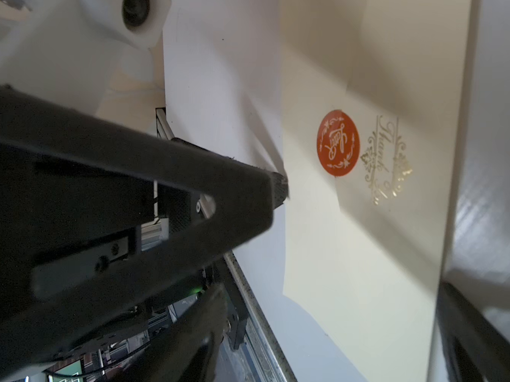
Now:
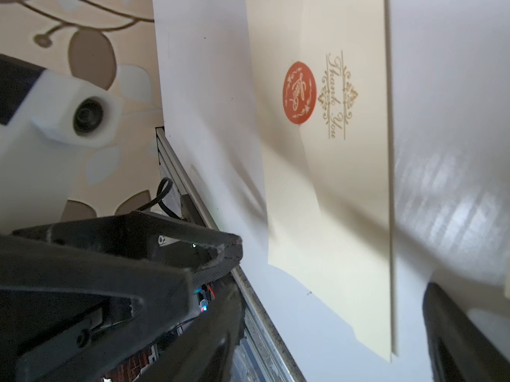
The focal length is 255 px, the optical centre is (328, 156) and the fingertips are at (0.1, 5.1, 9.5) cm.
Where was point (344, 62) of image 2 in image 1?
[399, 131]
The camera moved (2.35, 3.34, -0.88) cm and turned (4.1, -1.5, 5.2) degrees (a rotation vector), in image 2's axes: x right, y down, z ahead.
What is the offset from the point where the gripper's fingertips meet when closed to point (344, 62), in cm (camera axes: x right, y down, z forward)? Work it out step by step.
In image 1: (399, 131)
Lens distortion: small
Without the rotation = (399, 131) rotated by (-4.1, 1.5, -5.2) degrees = (404, 143)
Disparity in y = 143 - 62 = 81 px
Pixels from centre = 143 - 156 = -13 px
Depth = (focal length × move down - pixels from centre × move ahead) / disparity = (255 × 3.34 - (-13) × (-0.88)) / 81 = (851.7 - 11.44) / 81 = 840.26 / 81 = 10.4 cm
Right of the camera ≈ 0.7 cm
Down from the camera ≈ -3.6 cm
Offset = (right, down, depth) - fingertips = (0.7, -3.6, 10.4) - (0.1, 5.1, 9.5) = (0.6, -8.7, 0.9) cm
Between the fingers? no
